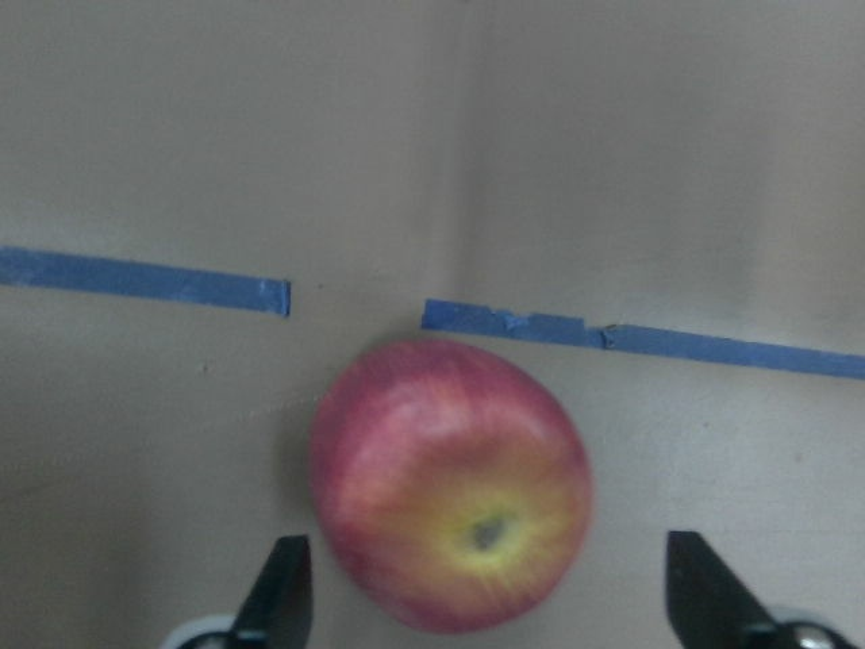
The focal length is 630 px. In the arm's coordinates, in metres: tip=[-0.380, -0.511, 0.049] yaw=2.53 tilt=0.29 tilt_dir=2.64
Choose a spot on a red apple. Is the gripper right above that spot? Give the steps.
Red apple: at (452, 480)
Going straight down, the gripper lands at: (467, 531)
Offset right in the image ≈ -0.005 m
Offset up in the image ≈ 0.015 m
Image right, in the arm's axes = (cos(yaw), sin(yaw)) = (cos(2.53), sin(2.53)) = (-0.819, 0.574)
Image up, in the arm's axes = (-sin(yaw), cos(yaw)) = (-0.574, -0.819)
Move = offset right * image right + offset up * image up = -0.005 * (-0.819, 0.574) + 0.015 * (-0.574, -0.819) = (-0.005, -0.015) m
New position = tip + move = (-0.380, -0.511) + (-0.005, -0.015) = (-0.385, -0.526) m
Length of the move = sqrt((-0.005)^2 + (-0.015)^2) = 0.016 m
Lined up (within 0.02 m)? 0.016 < 0.02, so yes
